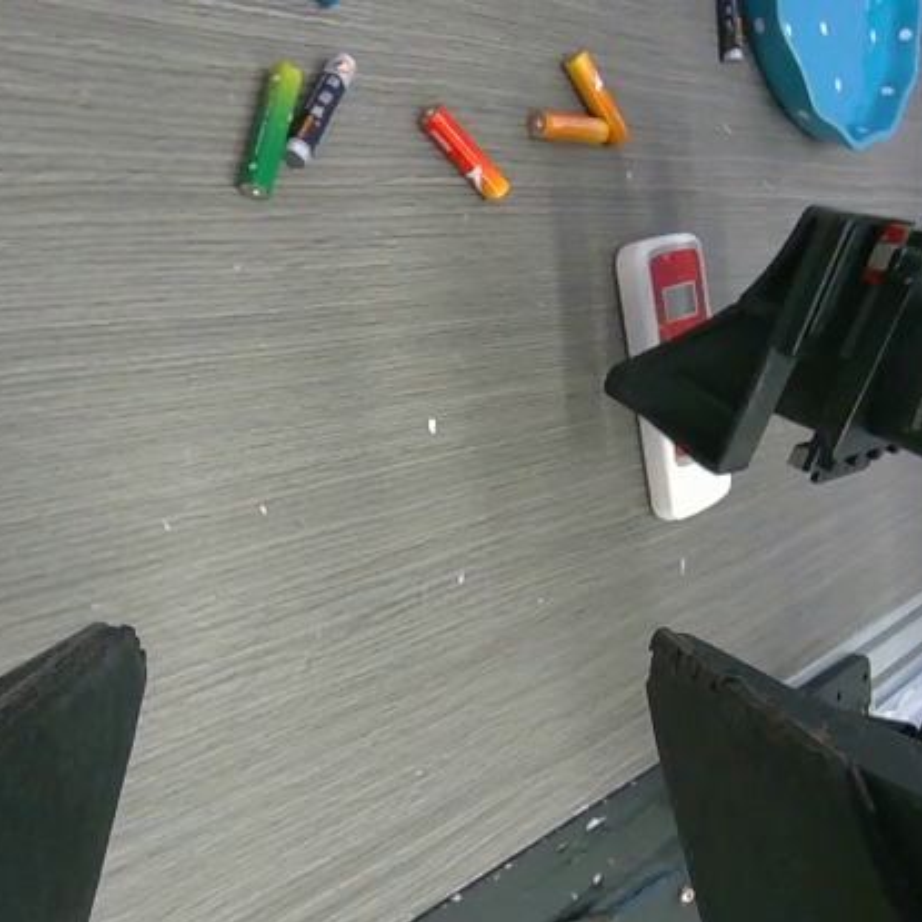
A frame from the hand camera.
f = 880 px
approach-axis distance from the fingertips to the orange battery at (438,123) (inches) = 9.4
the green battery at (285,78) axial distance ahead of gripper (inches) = 8.1
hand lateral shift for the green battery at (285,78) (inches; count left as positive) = 1.4
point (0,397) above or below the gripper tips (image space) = above
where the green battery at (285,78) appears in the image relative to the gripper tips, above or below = above
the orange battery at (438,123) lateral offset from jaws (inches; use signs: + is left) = -0.6
